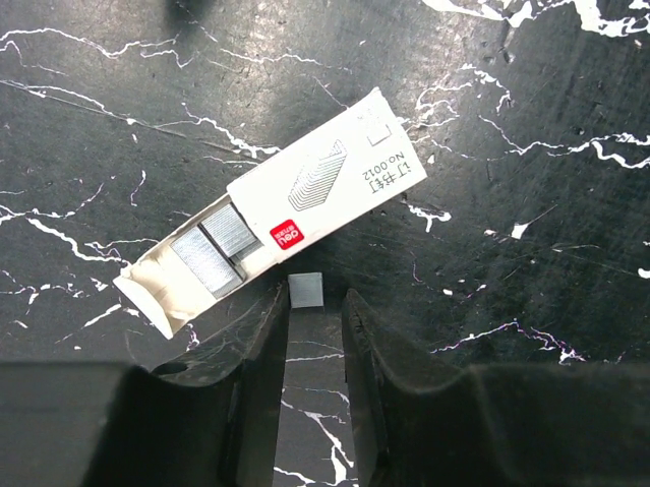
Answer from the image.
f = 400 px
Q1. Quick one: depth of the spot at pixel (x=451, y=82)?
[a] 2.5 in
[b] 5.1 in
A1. b

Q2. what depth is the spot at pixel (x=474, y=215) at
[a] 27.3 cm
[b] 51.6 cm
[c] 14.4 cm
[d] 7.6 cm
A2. c

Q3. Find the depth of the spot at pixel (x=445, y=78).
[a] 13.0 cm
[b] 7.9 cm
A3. a

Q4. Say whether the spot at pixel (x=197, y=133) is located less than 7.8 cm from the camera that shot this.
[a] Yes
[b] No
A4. b

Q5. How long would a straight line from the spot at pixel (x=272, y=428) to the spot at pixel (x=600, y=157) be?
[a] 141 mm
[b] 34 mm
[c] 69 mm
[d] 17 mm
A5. a

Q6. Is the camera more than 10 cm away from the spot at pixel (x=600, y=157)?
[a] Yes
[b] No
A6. a

